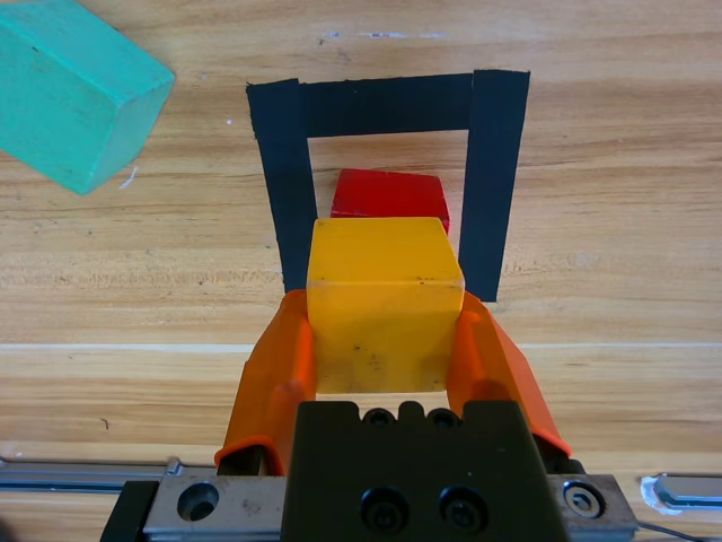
- What displacement of the teal-green cube near <84, 93>, in camera-frame left/right, up/down and forward/back, would make it coincide with the red cube near <367, 192>? Answer in inches. Count left and up and forward as positive. Return JSON.
- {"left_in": -3.3, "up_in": -0.9, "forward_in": 1.5}
- I'm curious, is the yellow cube near <385, 287> wider than 3 inches? Return JSON.
- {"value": false}
- Toward the red cube near <367, 192>, does the yellow cube near <385, 287> need to move up or down in the image? Return JSON.
- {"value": "up"}
- Across the image, toward the yellow cube near <385, 287>, which way does the teal-green cube near <84, 93> need to go? Left or right? Return JSON.
- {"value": "right"}
- The red cube near <367, 192> is the goal; which way does the yellow cube near <385, 287> move relative to the camera: farther or closer? Return JSON.
- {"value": "farther"}
